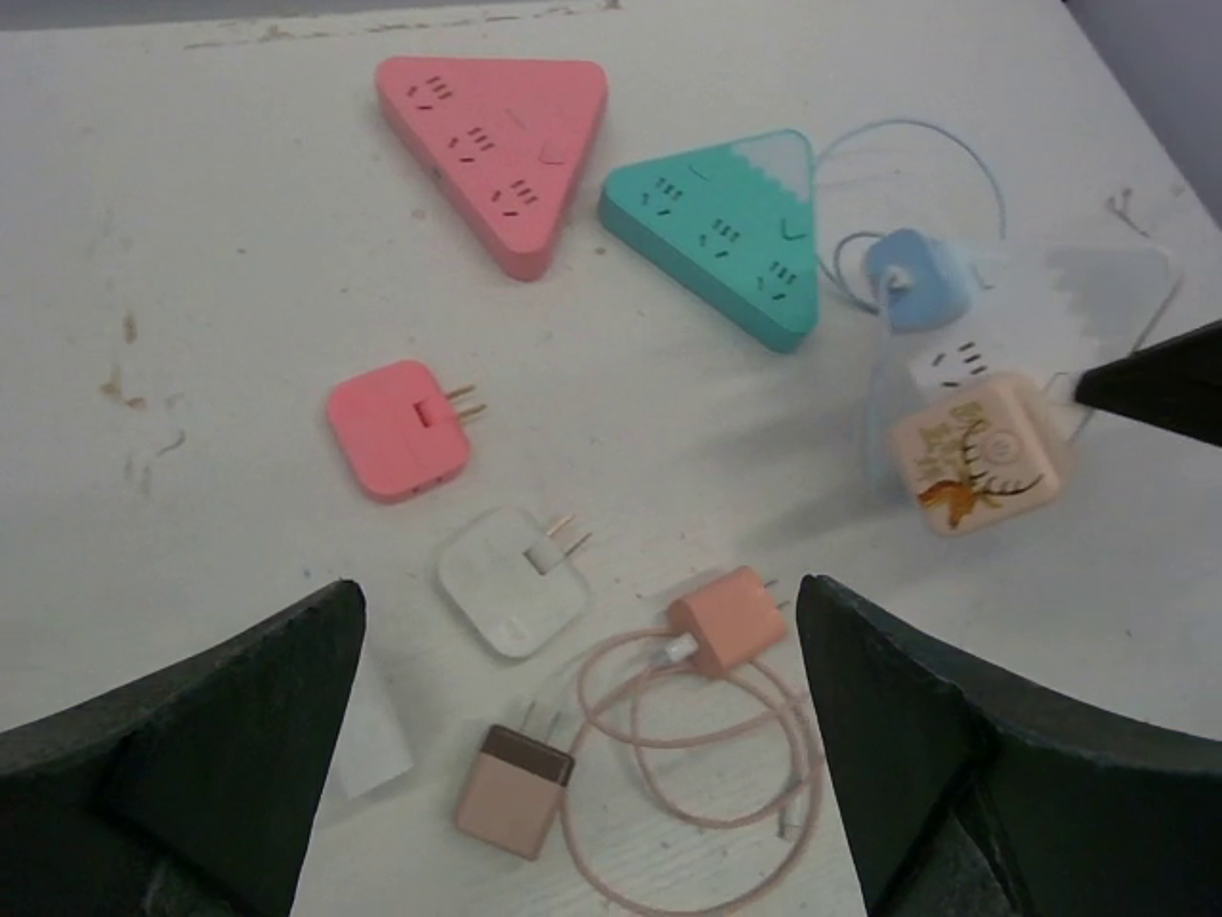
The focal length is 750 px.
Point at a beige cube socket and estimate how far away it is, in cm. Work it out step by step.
Location: (986, 457)
Edges: (913, 492), (1053, 422)
Apparent size = sqrt((1053 - 913)^2 + (492 - 422)^2) = 157 px
Actual size: about 6.3 cm
Depth = focal length * actual size / apparent size = 750 * 6.3 / 157 = 30.1 cm
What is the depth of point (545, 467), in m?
0.393
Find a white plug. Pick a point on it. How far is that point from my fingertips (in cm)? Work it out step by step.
Where the fingertips would meet: at (581, 587), depth: about 14.8 cm
White plug: at (516, 583), depth: about 35.3 cm
Ahead = object depth - fingertip depth = 35.3 - 14.8 = 20.5 cm
Right of the fingertips: about -4.2 cm
Down from the fingertips: about 3.2 cm
Straight-line distance = sqrt(ahead^2 + right^2 + down^2) = sqrt(20.5^2 + (-4.2)^2 + 3.2^2) = 21.2 cm
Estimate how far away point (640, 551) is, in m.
0.390
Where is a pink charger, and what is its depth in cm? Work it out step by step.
Location: (401, 434)
Edges: (386, 367), (437, 484)
Apparent size = sqrt((437 - 386)^2 + (484 - 367)^2) = 128 px
Actual size: about 6.6 cm
Depth = focal length * actual size / apparent size = 750 * 6.6 / 128 = 38.7 cm
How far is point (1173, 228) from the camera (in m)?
0.595
